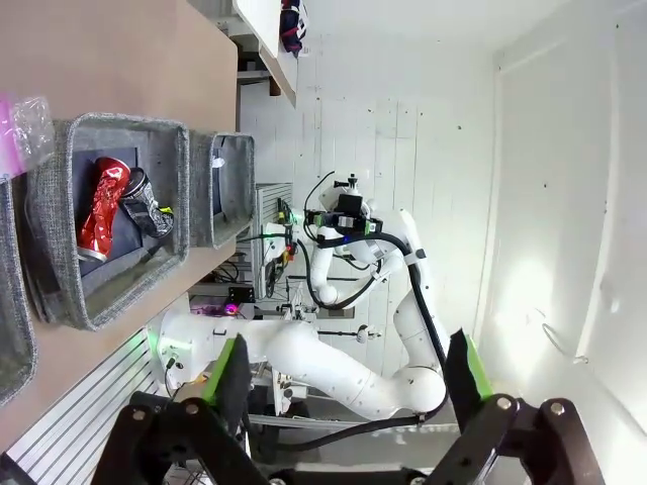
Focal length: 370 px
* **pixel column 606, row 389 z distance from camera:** 61.1 inches
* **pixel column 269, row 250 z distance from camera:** 77.8 inches
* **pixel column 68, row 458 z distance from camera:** 18.0 inches
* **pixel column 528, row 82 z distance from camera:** 96.1 inches
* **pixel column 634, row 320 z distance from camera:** 55.2 inches
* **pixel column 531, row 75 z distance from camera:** 93.4 inches
